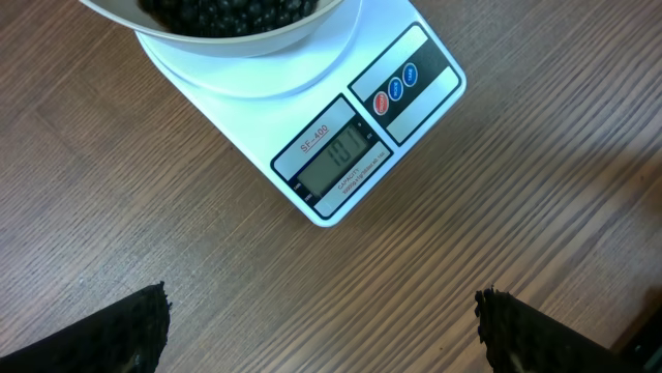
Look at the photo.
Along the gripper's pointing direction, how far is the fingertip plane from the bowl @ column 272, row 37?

about 8.1cm

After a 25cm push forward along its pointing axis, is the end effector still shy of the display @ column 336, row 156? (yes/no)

no

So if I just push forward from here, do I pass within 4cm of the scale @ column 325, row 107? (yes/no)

yes

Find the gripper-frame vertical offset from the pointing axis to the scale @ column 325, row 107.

2.2cm up

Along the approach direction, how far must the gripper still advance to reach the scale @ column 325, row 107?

about 15.1cm

